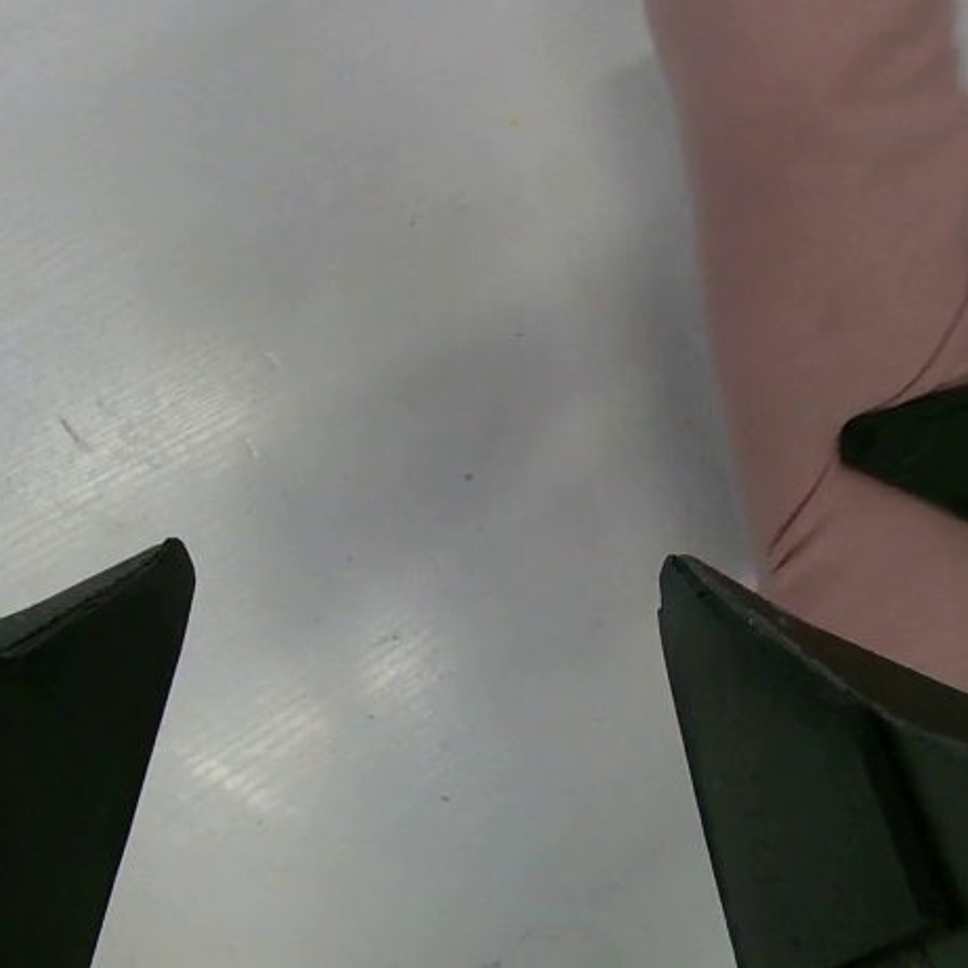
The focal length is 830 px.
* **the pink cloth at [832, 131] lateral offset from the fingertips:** 10.1 cm right
